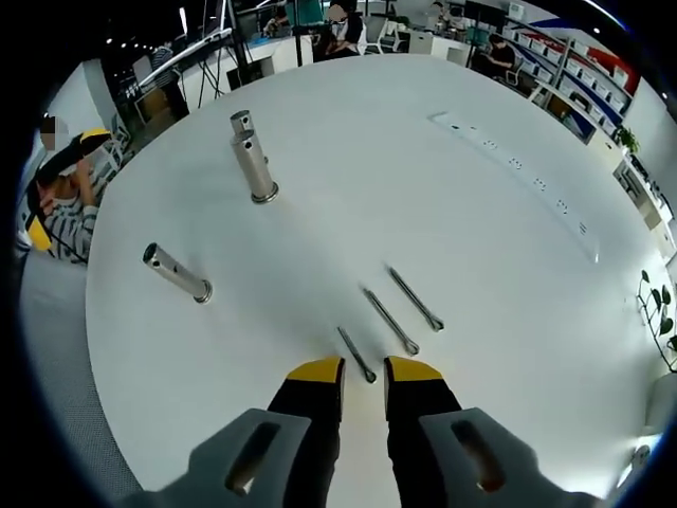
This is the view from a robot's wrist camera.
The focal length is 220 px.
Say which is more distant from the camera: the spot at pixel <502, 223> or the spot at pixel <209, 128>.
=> spot at pixel <209, 128>
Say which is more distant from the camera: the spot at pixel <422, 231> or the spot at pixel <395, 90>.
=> spot at pixel <395, 90>
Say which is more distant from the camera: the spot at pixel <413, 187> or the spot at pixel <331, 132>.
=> spot at pixel <331, 132>
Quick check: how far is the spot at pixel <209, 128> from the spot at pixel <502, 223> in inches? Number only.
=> 17.2
